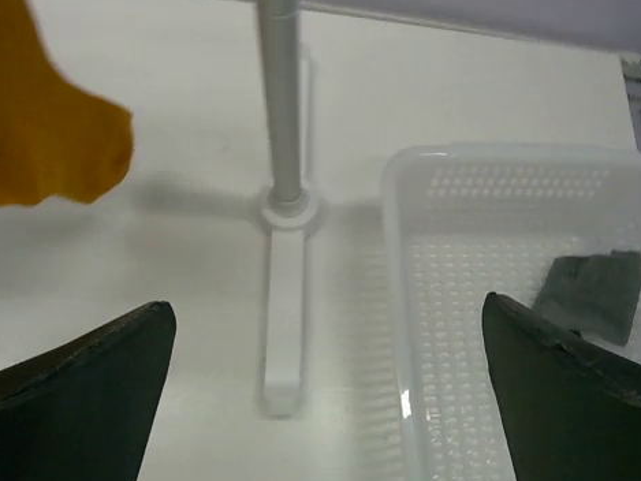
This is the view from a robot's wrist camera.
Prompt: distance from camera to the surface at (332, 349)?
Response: Close to 47.4 cm.

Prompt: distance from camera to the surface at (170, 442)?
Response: Close to 43.4 cm.

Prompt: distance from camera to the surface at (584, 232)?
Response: Close to 52.6 cm.

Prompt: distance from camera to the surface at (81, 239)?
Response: Close to 48.9 cm.

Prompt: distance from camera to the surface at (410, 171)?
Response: Close to 44.1 cm.

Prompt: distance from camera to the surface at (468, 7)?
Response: Close to 61.3 cm.

